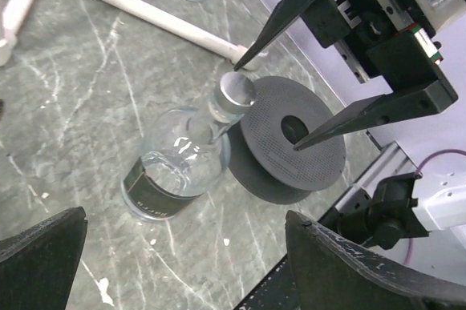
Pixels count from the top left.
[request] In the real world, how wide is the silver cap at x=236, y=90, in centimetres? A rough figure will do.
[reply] 3 cm
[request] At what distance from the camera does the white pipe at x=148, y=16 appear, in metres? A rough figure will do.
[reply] 0.56 m
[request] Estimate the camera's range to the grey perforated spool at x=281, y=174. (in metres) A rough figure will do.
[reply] 0.49 m
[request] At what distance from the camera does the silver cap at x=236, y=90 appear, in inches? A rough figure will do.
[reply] 11 in
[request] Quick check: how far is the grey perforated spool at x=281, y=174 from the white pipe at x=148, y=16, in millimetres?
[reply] 332 mm
